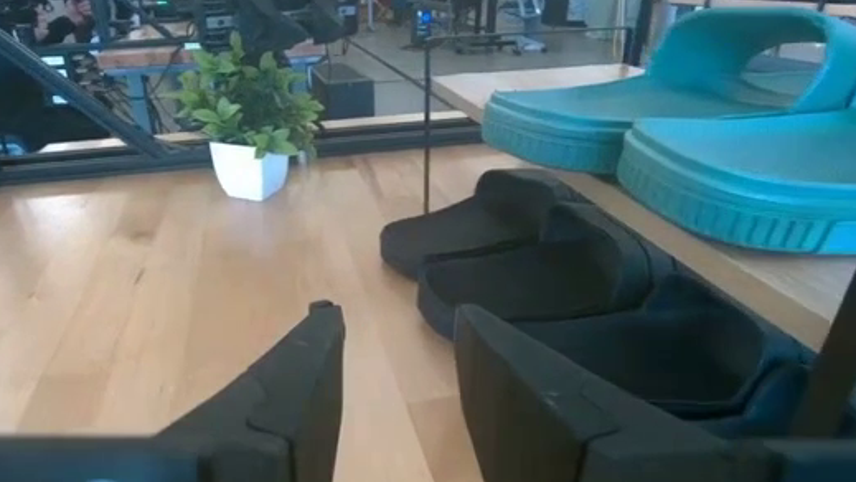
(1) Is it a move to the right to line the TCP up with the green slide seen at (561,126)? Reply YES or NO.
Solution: YES
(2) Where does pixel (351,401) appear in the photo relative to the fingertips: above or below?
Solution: In the photo, pixel (351,401) is below the fingertips.
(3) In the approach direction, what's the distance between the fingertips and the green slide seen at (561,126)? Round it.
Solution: Close to 15 cm.
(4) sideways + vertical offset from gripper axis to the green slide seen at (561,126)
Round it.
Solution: Shift 8 cm right and 2 cm up.
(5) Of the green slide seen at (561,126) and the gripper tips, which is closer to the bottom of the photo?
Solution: The gripper tips are closer to the bottom edge than the green slide seen at (561,126).
